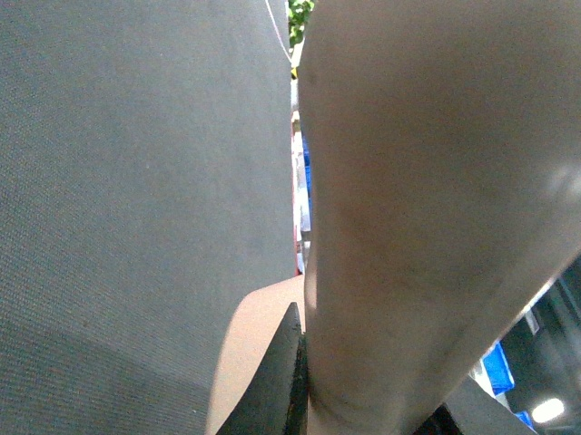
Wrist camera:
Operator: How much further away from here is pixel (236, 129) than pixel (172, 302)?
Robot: Approx. 0.275m.
